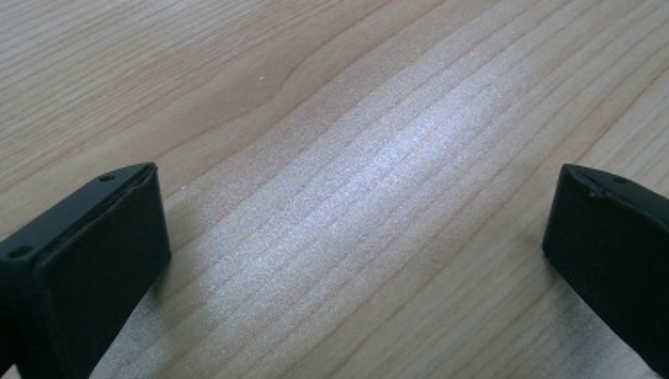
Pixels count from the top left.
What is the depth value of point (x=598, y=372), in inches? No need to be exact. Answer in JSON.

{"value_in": 3}

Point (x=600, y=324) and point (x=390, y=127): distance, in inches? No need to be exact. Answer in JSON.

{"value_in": 3}

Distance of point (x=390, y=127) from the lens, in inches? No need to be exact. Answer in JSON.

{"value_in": 4}

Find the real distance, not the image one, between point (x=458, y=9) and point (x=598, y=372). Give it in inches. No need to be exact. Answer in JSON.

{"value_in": 4}

